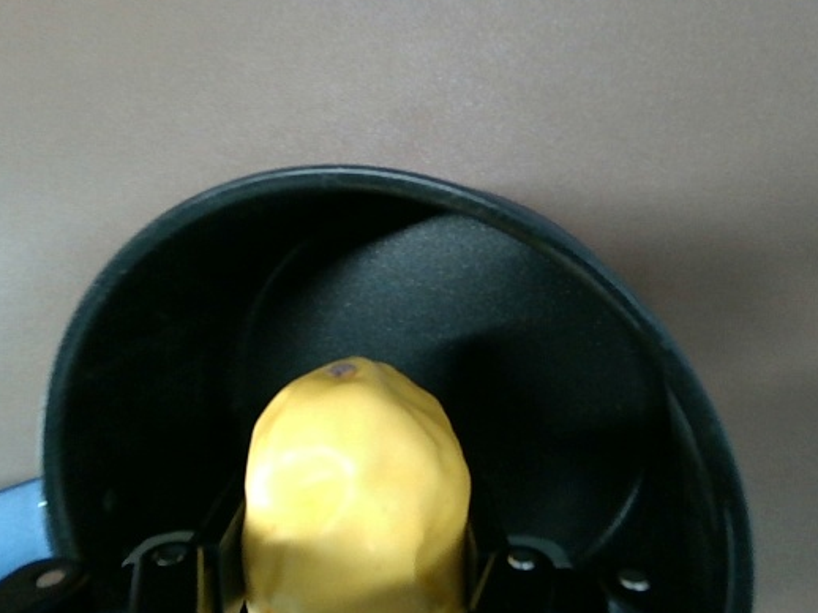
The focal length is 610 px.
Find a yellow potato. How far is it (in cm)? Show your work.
Position in the image: (356, 473)
Endpoints: (247, 507), (468, 507)
Span in pixels = 468 − 247 = 221 px
Physical span ≈ 4.4 cm
Distance = focal length × physical span / span in pixels = 610 × 4.4 / 221 = 12.1 cm
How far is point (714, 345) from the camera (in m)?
0.190
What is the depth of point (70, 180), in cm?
24.8
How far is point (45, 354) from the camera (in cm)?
26.7
